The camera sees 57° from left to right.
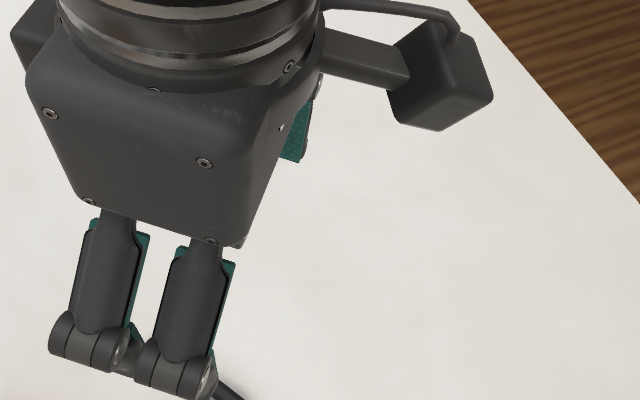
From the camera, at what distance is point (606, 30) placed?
79.85 inches

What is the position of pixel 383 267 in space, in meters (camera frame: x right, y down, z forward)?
(0.076, 0.080, 0.695)

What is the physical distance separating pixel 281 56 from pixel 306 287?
21.71 inches

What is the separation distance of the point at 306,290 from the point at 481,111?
374 mm

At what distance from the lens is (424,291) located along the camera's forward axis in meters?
0.687

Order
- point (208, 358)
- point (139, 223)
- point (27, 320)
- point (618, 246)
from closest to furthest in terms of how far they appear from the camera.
point (208, 358) → point (27, 320) → point (139, 223) → point (618, 246)

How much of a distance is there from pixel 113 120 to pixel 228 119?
26 mm

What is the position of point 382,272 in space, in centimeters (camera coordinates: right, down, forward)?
(7.4, 8.6, 69.2)

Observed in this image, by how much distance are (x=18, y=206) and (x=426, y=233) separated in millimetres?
484

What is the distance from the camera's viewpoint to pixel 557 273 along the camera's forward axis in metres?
0.721

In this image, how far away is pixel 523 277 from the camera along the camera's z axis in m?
0.712

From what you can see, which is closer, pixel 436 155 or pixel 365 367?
pixel 365 367

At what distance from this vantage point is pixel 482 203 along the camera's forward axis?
75.7cm

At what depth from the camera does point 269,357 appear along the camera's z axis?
627 millimetres

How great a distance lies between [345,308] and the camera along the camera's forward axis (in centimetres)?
66.4

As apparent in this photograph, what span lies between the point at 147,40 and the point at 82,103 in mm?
25

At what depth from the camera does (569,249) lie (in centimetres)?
74.0

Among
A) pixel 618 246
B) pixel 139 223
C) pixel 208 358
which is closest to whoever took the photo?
pixel 208 358

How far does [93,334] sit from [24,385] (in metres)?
0.471

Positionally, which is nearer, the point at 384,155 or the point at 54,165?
the point at 54,165

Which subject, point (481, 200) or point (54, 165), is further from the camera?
point (481, 200)

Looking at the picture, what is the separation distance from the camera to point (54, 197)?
0.685 meters

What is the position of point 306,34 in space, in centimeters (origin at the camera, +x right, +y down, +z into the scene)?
(-0.3, -4.0, 14.0)
